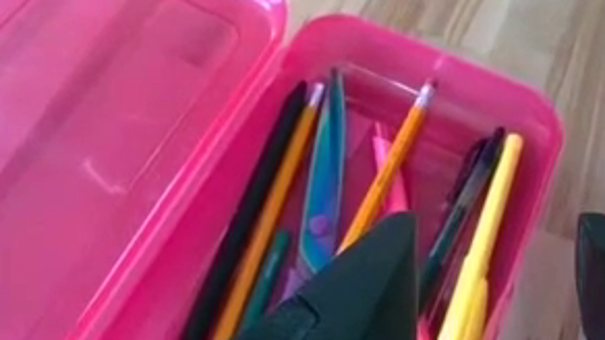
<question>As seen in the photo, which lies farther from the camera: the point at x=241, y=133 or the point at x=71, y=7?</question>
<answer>the point at x=71, y=7</answer>
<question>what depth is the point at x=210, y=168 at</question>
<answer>307 millimetres</answer>
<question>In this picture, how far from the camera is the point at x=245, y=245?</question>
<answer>322 millimetres</answer>
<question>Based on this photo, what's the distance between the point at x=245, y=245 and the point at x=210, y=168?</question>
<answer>41 millimetres</answer>
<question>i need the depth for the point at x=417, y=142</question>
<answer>341 millimetres</answer>
